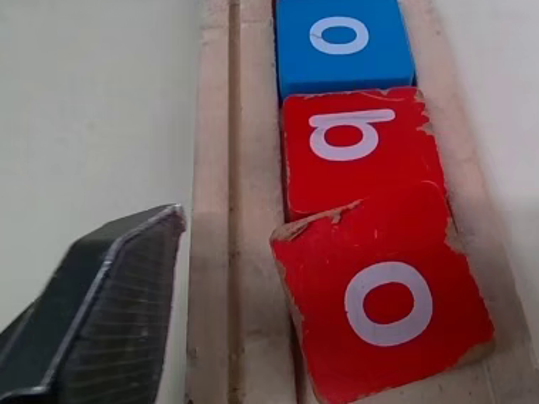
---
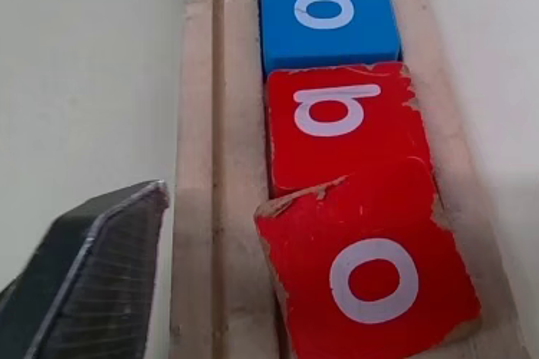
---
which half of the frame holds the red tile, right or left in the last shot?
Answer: Right
